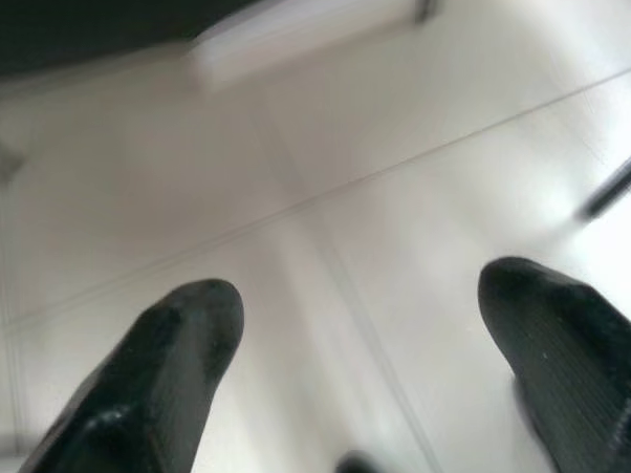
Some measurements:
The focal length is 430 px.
Prompt: Is it the case that the surface at column 541, row 332 is closer to the camera than the surface at column 431, row 159? Yes or no?
Response: yes

Prompt: Give the 3D distance separating the surface at column 23, row 104 and the surface at column 541, row 332. Use m. No need to be exact.
Response: Just about 1.10 m.

Prompt: How far apart, point to point, are the surface at column 381, row 272 and the surface at column 83, row 189, in m? No need to be exact.
Response: It comes to 0.61 m.

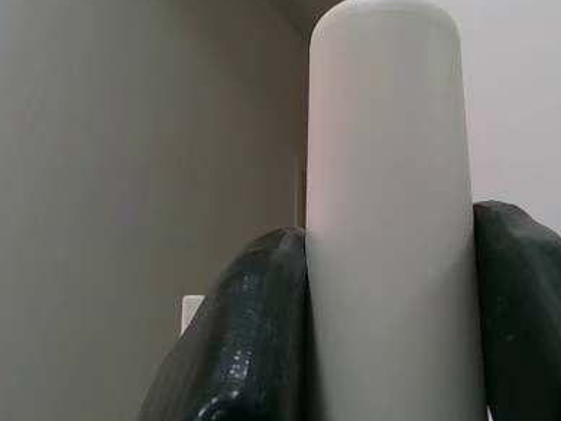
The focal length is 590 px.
Prompt: Is it the case that the surface at column 428, row 369 is closer to the camera than the surface at column 33, row 70? Yes or no?
Response: yes

Prompt: Give the 3D distance separating the surface at column 240, row 262 and the surface at column 453, row 255. Use m. No need to be exact.
Response: Just about 0.03 m.

Prompt: How far apart, point to point, are the surface at column 428, row 369 and the surface at column 33, row 70, in m? No need to be exact.
Response: It comes to 0.95 m.

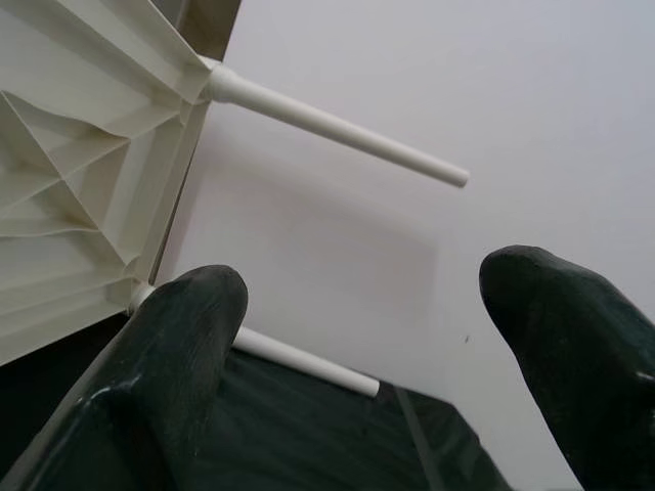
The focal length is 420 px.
Prompt: Is it the case that the surface at column 624, row 317 is closer to the camera than the surface at column 518, row 252? Yes or no?
Response: yes

Prompt: Give the 3D distance separating the surface at column 181, row 431 and the surface at column 370, row 378. Use m. No need to be exact.
Response: Just about 0.54 m.

Prompt: How far apart, point to point, are the surface at column 501, row 305 and the surface at column 554, row 383, in m? No need to be exact.
Response: It comes to 0.02 m.

